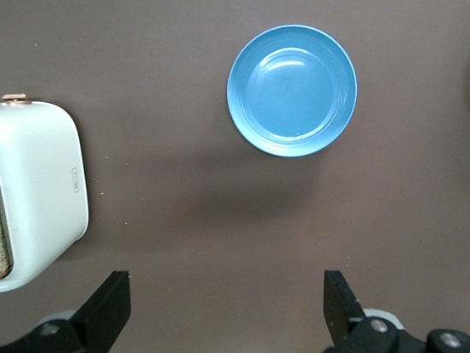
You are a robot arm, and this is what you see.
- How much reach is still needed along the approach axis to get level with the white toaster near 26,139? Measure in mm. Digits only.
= 235
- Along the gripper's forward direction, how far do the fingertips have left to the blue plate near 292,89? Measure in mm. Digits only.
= 365
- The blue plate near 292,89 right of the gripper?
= yes
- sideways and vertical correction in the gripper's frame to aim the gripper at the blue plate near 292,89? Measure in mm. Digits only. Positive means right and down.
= [78, -129]
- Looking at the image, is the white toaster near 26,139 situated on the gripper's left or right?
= left
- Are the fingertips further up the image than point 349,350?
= yes
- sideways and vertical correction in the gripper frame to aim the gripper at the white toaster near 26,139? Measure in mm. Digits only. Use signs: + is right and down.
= [-259, -57]
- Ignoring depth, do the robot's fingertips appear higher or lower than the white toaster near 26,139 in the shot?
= lower
